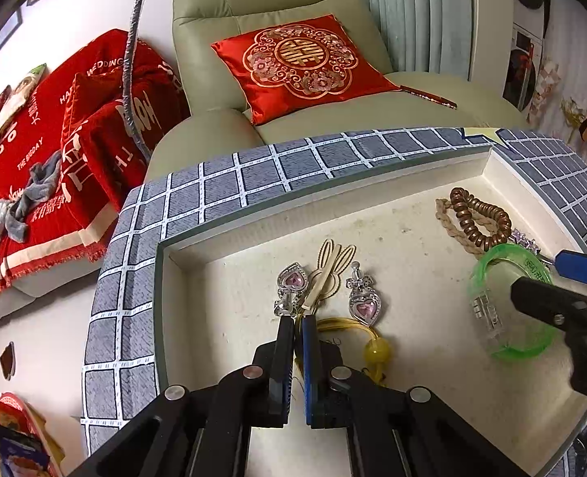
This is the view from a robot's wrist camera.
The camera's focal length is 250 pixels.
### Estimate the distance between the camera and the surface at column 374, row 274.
145 millimetres

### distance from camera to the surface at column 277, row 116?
561 millimetres

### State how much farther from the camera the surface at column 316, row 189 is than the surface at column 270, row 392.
95 millimetres

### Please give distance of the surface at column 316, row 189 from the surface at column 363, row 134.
144 millimetres

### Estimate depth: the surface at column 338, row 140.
252 millimetres

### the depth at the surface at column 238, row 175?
241 millimetres

